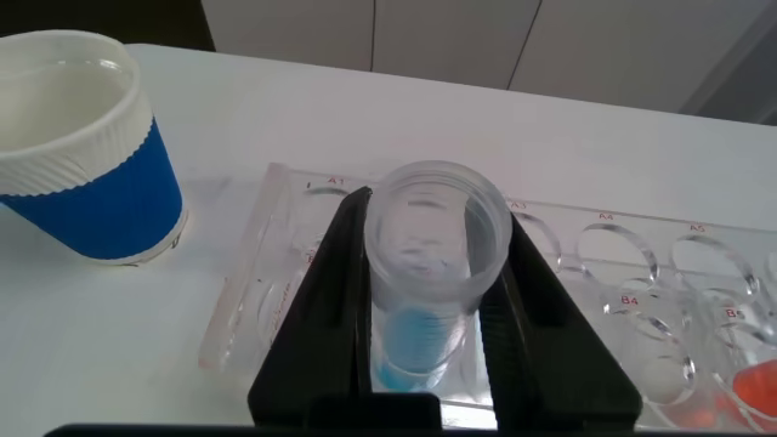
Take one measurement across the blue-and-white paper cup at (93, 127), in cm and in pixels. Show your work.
Physical size ~ 10.2 cm
Edges: (93, 34), (93, 257)
Size in the image = 257 - 34 = 223 px
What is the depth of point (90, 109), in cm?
16.3
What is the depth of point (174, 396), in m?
0.168
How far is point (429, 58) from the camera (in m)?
1.067
